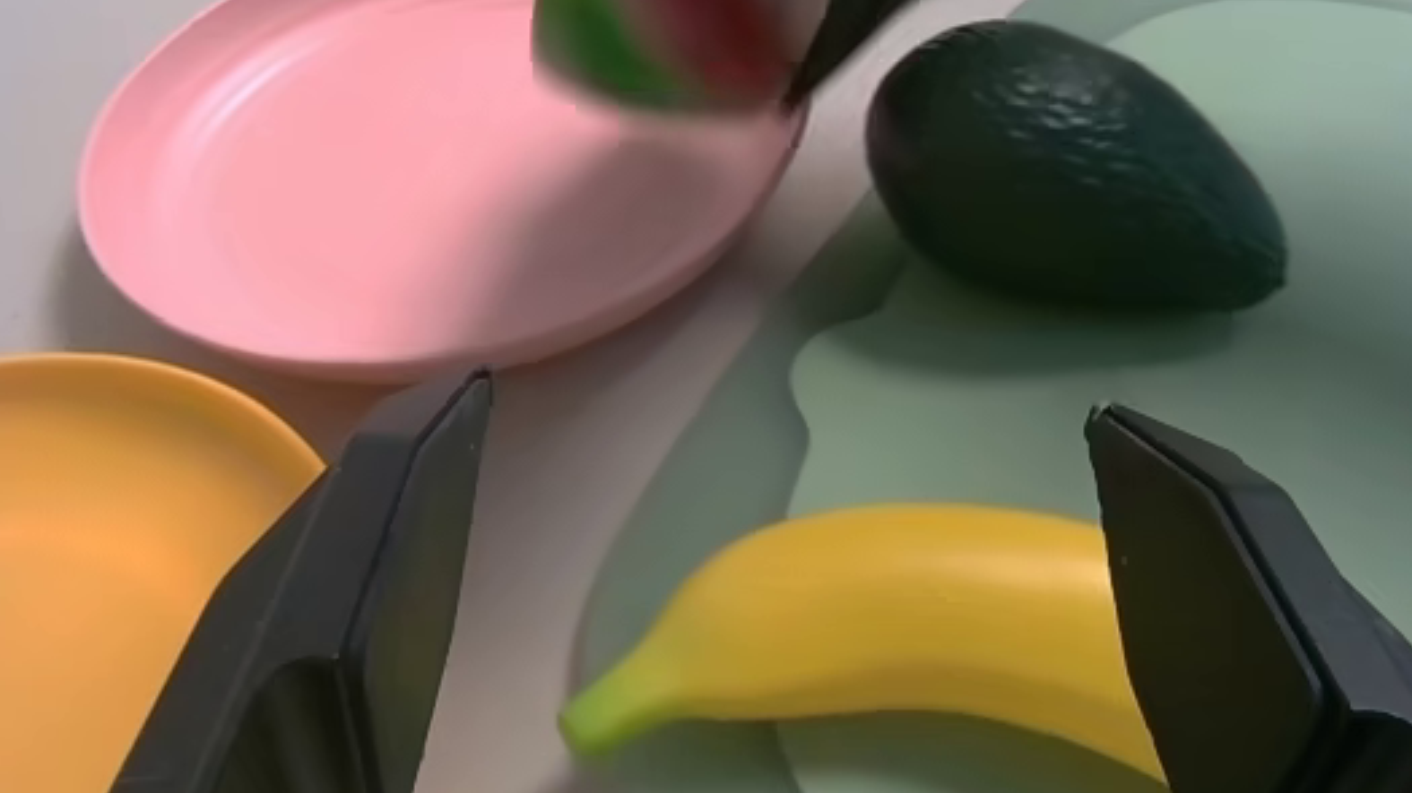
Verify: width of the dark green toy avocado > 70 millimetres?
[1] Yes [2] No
2
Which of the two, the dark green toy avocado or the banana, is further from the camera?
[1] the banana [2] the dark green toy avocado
2
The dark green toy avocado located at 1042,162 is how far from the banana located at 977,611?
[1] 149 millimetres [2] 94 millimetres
2
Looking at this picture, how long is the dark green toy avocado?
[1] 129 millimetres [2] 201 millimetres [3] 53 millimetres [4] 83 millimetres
4
